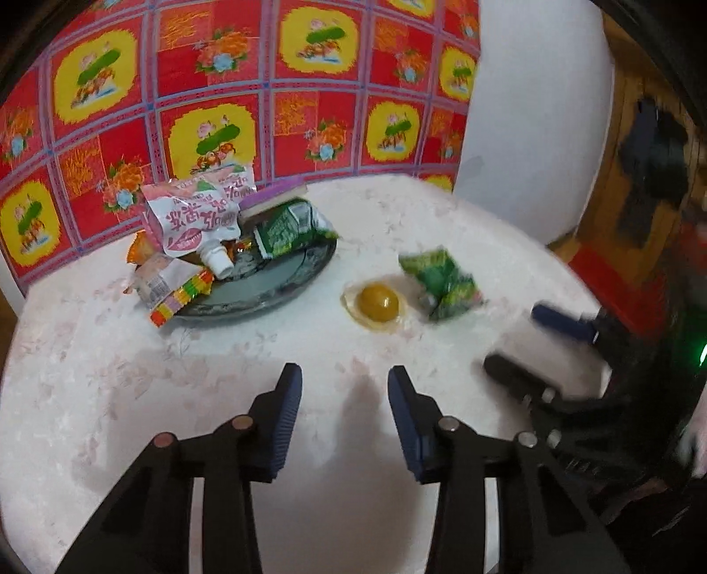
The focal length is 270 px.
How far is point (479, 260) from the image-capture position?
0.797 ft

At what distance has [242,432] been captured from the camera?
0.232 ft

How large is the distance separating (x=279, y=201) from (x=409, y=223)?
0.508 feet

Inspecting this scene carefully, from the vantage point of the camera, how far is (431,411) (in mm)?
84

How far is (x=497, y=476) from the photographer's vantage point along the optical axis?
62 millimetres

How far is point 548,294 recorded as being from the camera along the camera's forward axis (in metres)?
0.209

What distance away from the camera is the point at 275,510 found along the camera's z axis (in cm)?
9.0

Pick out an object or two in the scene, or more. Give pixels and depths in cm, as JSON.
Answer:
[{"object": "yellow jelly cup", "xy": [378, 303], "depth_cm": 17.0}, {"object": "pink pouch", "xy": [198, 216], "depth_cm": 16.7}, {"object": "green snack packet", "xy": [441, 282], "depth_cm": 16.7}, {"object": "dark plate", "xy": [282, 287], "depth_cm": 18.3}]

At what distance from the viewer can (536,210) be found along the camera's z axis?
953 millimetres

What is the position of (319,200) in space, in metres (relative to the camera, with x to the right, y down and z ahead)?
(-0.029, -0.127, 0.323)

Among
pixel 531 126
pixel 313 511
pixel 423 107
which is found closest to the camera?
pixel 313 511

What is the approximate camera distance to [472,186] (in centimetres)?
60.1

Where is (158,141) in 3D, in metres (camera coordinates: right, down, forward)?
(-0.222, -0.194, 0.227)

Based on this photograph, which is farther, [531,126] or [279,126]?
[531,126]

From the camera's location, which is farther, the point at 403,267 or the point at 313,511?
the point at 403,267

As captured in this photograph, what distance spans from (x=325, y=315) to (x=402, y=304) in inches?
2.21

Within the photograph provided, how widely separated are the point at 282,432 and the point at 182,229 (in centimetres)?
15.4
